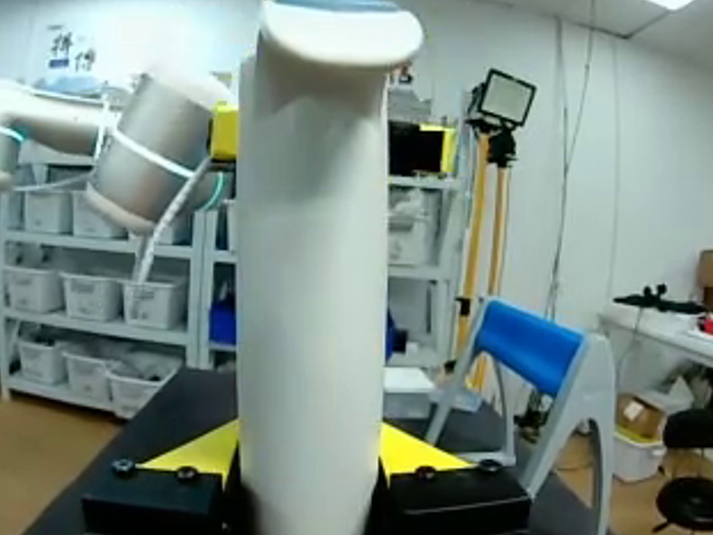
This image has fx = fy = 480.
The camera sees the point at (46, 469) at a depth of 1.6 m.
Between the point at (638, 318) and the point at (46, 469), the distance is 2.9 m.
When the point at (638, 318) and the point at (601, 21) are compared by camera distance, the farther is the point at (601, 21).
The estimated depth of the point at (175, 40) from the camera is 2.6 m.
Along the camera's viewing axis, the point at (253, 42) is 2.6 m out.
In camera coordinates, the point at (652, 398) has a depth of 2.6 m.
